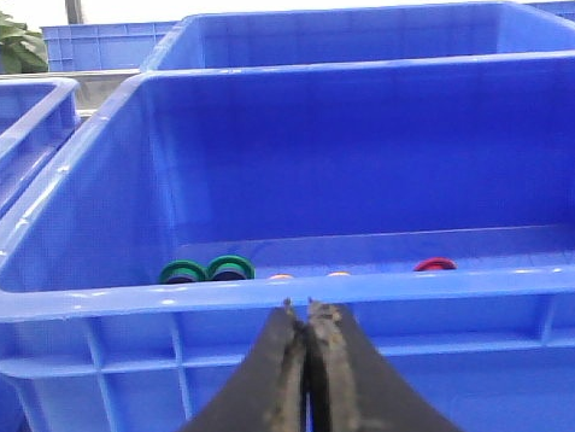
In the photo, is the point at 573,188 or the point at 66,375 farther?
the point at 573,188

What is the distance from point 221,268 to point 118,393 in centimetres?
23.2

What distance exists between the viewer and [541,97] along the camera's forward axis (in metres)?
0.490

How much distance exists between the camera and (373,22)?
30.79 inches

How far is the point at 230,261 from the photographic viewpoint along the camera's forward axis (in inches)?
18.19

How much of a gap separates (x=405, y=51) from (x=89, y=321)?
683 millimetres

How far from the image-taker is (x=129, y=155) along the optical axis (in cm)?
42.2

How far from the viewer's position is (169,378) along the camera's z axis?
8.82 inches

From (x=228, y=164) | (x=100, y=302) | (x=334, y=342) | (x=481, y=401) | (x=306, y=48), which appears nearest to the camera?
(x=334, y=342)

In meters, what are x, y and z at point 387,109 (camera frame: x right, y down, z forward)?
(0.084, -0.090, 0.493)

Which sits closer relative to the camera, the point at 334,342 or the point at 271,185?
the point at 334,342

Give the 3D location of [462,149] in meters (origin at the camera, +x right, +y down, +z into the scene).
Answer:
(0.152, -0.058, 0.511)

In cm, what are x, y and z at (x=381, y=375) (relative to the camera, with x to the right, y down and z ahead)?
(1.4, 2.4, 9.0)

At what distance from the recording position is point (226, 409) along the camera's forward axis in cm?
8.1

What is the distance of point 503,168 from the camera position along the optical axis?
52.0 cm

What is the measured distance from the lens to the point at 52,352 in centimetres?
21.9

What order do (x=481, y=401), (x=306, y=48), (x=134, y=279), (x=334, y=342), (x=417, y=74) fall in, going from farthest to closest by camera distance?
(x=306, y=48) → (x=417, y=74) → (x=134, y=279) → (x=481, y=401) → (x=334, y=342)

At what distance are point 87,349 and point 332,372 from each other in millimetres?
150

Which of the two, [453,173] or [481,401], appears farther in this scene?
[453,173]

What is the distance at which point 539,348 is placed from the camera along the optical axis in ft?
0.724

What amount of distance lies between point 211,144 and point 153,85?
0.067m

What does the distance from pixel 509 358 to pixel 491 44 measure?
2.180ft

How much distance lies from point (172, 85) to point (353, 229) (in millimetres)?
205
